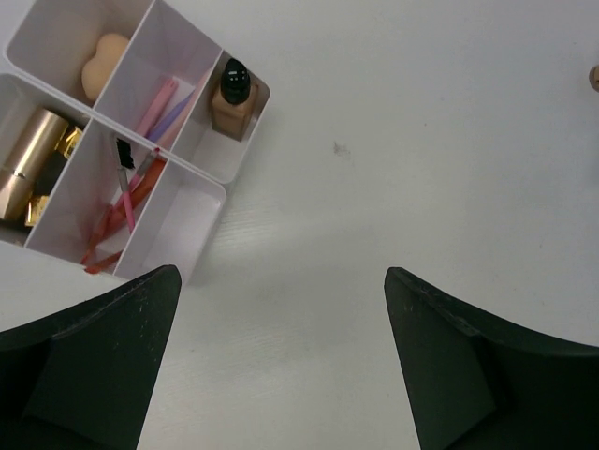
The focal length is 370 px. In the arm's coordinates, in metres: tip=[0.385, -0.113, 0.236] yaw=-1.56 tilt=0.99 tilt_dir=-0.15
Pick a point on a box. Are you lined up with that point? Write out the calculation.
Box: at (184, 224)
Where the gripper would land, going straight down: (239, 267)
Gap right in the picture ≈ -0.053 m
Gap up in the picture ≈ 0.041 m
Picture right, in the arm's axes = (cos(yaw), sin(yaw)) = (cos(-1.56), sin(-1.56)) = (0.011, -1.000)
Picture up, in the arm's axes = (-sin(yaw), cos(yaw)) = (1.000, 0.011)
Move = gap right × picture right + gap up × picture up = -0.053 × (0.011, -1.000) + 0.041 × (1.000, 0.011) = (0.040, 0.053) m
Goal = tip + move = (0.385, -0.113) + (0.040, 0.053) = (0.425, -0.060) m
Length of the move = √(0.040² + 0.053²) = 0.066 m
Lined up (within 0.02 m)? 0.066 ≥ 0.02, so no
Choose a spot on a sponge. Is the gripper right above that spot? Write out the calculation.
Sponge: at (104, 66)
Where the gripper would land, going straight down: (239, 267)
Gap right in the picture ≈ -0.110 m
Gap up in the picture ≈ 0.152 m
Picture right, in the arm's axes = (cos(yaw), sin(yaw)) = (cos(-1.56), sin(-1.56)) = (0.011, -1.000)
Picture up, in the arm's axes = (-sin(yaw), cos(yaw)) = (1.000, 0.011)
Move = gap right × picture right + gap up × picture up = -0.110 × (0.011, -1.000) + 0.152 × (1.000, 0.011) = (0.151, 0.112) m
Goal = tip + move = (0.385, -0.113) + (0.151, 0.112) = (0.536, -0.001) m
Length of the move = √(0.151² + 0.112²) = 0.188 m
Lined up (within 0.02 m)? 0.188 ≥ 0.02, so no
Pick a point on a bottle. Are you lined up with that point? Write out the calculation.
Bottle: at (232, 98)
Where the gripper would land, going straight down: (239, 267)
Gap right in the picture ≈ -0.015 m
Gap up in the picture ≈ 0.130 m
Picture right, in the arm's axes = (cos(yaw), sin(yaw)) = (cos(-1.56), sin(-1.56)) = (0.011, -1.000)
Picture up, in the arm's axes = (-sin(yaw), cos(yaw)) = (1.000, 0.011)
Move = gap right × picture right + gap up × picture up = -0.015 × (0.011, -1.000) + 0.130 × (1.000, 0.011) = (0.130, 0.016) m
Goal = tip + move = (0.385, -0.113) + (0.130, 0.016) = (0.515, -0.097) m
Length of the move = √(0.130² + 0.016²) = 0.131 m
Lined up (within 0.02 m)? 0.131 ≥ 0.02, so no
